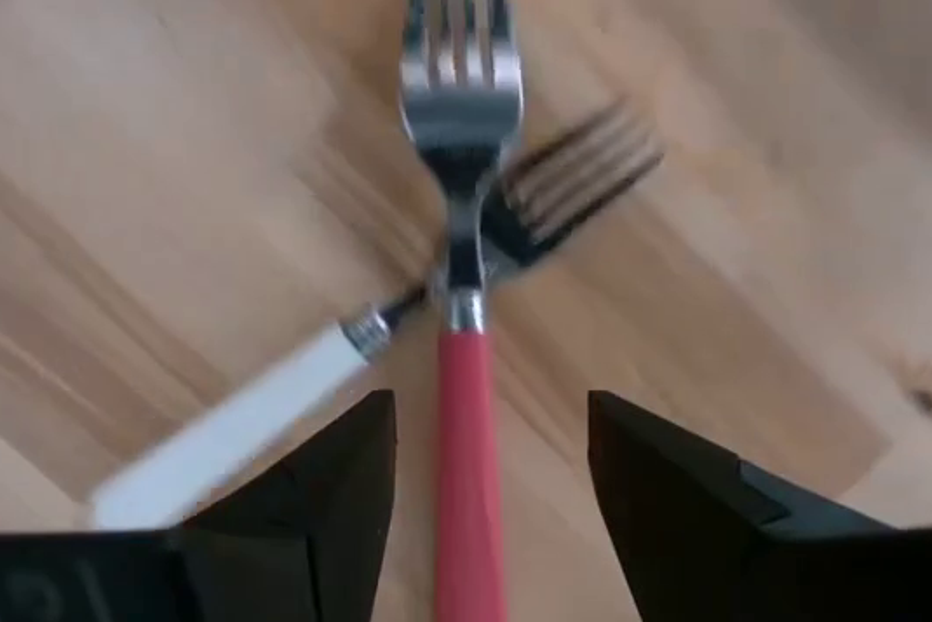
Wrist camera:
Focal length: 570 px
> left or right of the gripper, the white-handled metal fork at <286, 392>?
Left.
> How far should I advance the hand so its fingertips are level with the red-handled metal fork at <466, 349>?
3.4 cm ahead.
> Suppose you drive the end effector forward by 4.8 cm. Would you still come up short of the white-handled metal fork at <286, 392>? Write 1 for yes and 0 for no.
0
